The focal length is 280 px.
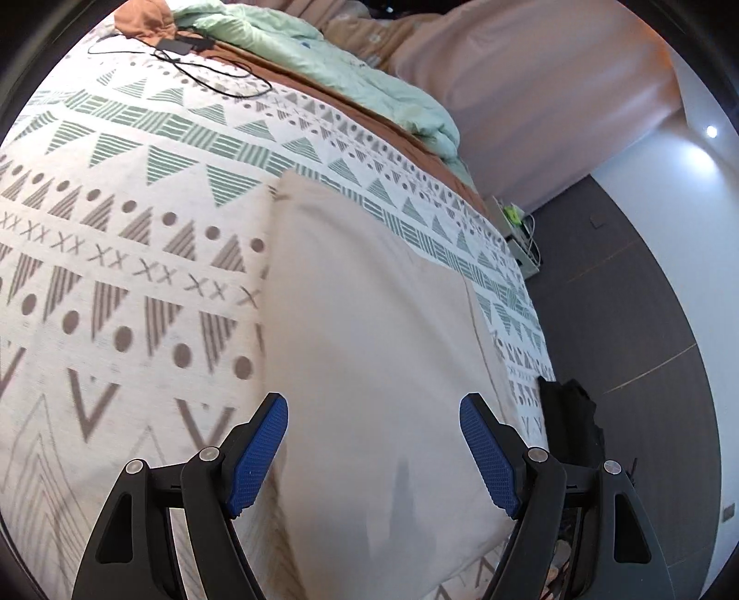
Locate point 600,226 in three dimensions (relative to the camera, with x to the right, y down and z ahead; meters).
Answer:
(1.455, -0.592, 1.284)

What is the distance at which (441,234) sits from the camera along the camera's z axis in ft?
1.88

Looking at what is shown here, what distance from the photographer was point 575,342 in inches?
51.35

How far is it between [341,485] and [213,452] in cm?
14.4

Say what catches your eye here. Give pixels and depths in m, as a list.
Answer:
- patterned bedspread (138, 230): 0.169 m
- beige garment (369, 350): 0.260 m

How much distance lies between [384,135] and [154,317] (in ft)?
2.38

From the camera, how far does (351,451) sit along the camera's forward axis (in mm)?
204

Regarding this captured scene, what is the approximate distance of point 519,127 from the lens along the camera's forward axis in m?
1.14

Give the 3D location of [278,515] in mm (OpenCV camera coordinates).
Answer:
(-64, 135, 155)

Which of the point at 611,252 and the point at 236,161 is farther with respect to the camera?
the point at 611,252

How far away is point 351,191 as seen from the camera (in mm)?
417

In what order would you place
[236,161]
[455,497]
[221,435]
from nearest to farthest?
1. [221,435]
2. [455,497]
3. [236,161]

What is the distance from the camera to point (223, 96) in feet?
1.05

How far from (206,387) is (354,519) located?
0.478ft

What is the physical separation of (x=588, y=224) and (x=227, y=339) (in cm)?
201.4

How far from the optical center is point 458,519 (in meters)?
0.23

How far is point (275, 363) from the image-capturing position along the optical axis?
20.1 centimetres

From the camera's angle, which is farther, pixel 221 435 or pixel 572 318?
pixel 572 318
